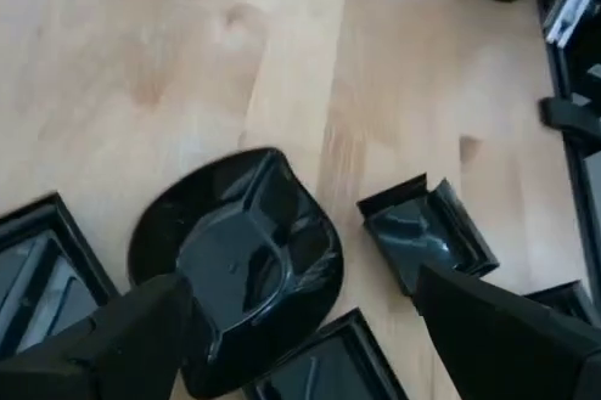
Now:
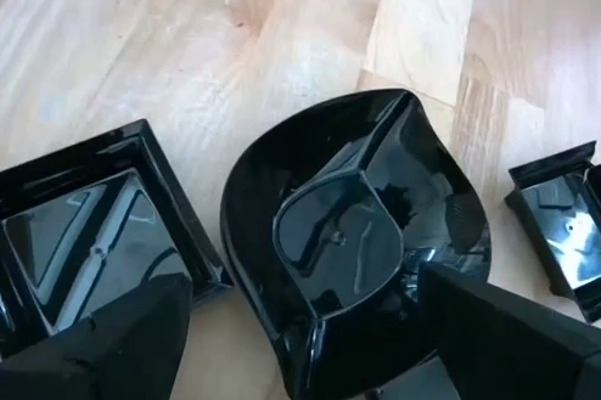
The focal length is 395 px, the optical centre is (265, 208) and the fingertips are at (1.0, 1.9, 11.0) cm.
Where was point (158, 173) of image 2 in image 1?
[72, 234]
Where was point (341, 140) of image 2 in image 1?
[224, 193]
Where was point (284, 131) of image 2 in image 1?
[177, 190]
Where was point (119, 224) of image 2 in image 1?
[44, 280]
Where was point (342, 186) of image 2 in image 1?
[231, 225]
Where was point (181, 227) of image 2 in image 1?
[94, 277]
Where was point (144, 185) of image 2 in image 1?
[61, 243]
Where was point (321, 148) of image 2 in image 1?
[209, 201]
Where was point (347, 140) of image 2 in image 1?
[229, 192]
